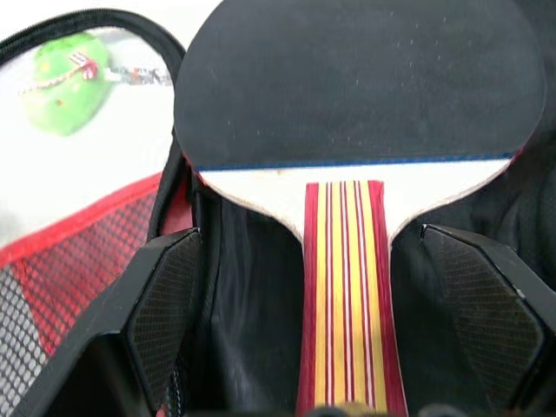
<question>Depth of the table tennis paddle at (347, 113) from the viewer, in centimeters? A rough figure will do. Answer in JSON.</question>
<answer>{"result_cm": 14}</answer>
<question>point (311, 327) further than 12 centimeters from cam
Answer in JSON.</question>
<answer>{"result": false}</answer>
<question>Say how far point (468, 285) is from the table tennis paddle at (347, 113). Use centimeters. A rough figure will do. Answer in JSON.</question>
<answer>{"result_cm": 8}</answer>
